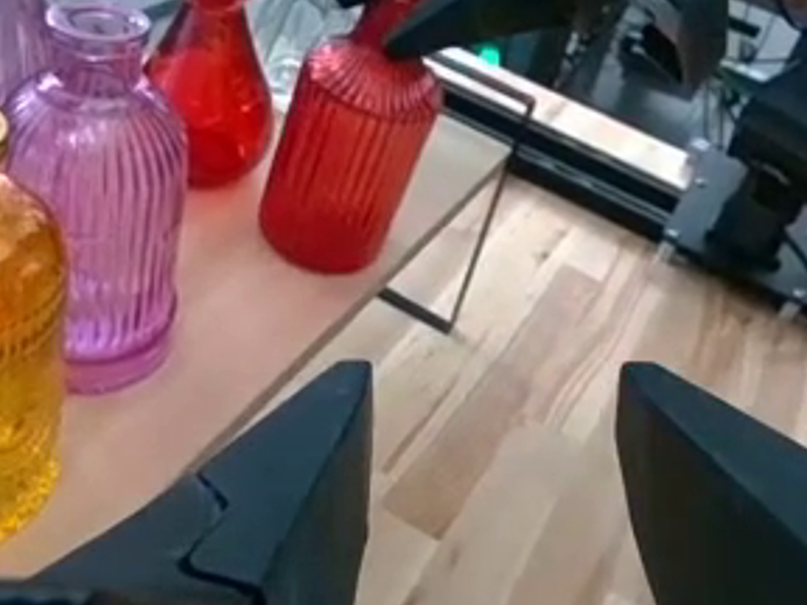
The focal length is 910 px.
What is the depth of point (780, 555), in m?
0.069
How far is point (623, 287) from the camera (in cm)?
70.7
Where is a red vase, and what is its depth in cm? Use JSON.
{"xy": [368, 99], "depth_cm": 34.9}
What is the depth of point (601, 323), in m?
0.664
